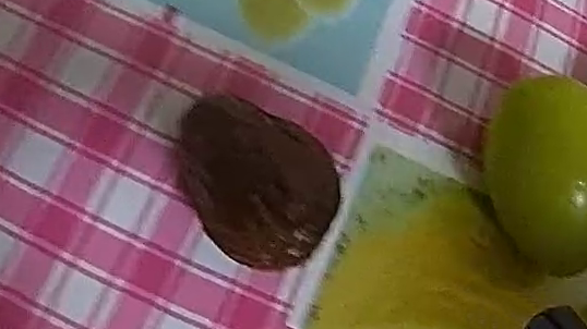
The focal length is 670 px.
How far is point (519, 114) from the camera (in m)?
0.156
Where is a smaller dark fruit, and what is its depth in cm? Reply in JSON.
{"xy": [256, 186], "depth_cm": 14.0}
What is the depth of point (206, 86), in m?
0.176
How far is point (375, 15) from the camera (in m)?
0.191
